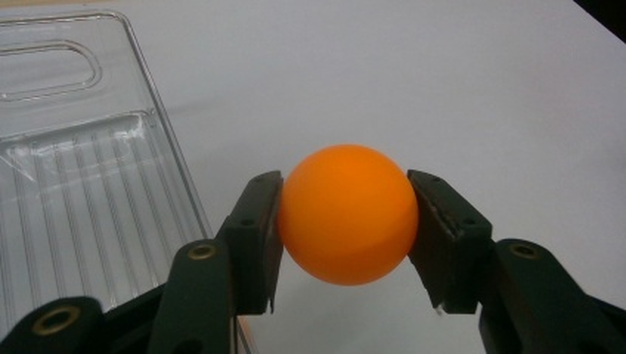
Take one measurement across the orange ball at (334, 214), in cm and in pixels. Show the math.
Actual span ≈ 3.6 cm
Endpoints: (278, 214), (417, 214)
Apparent span = 417 − 278 = 139 px
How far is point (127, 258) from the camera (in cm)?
17.2
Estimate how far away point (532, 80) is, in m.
0.343
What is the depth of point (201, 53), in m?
0.253
